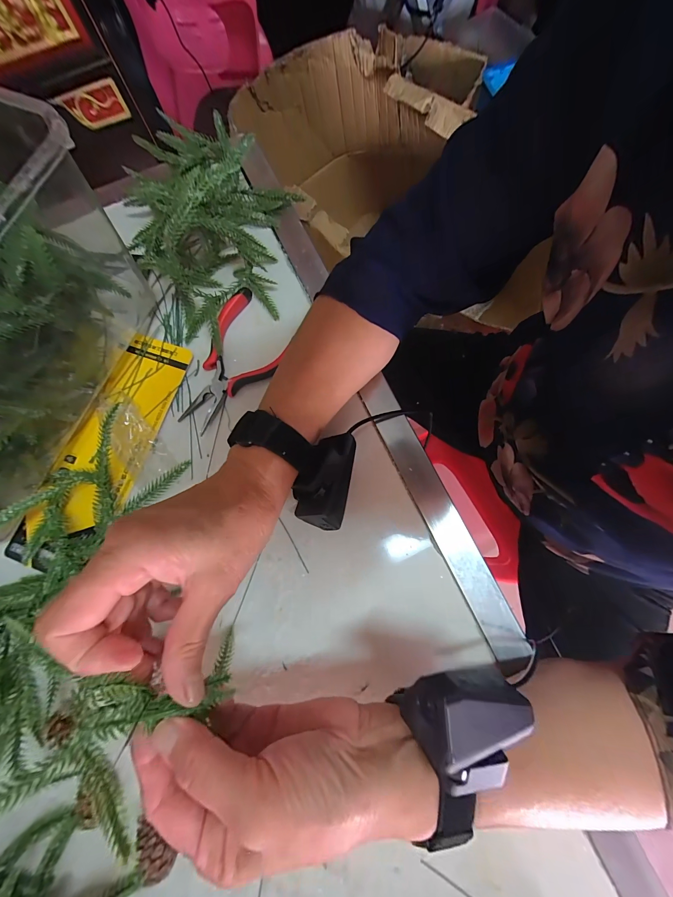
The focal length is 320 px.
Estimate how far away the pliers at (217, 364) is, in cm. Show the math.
Opposite edges: (251, 299), (200, 431)
Physical size parallel to the image plane ≈ 13.0 cm
Size in pixels = √((251 − 200)² + (431 − 299)²) = 142 px
Distance = focal length × physical size / size in pixels = 320 × 13.0 / 142 = 29.3 cm
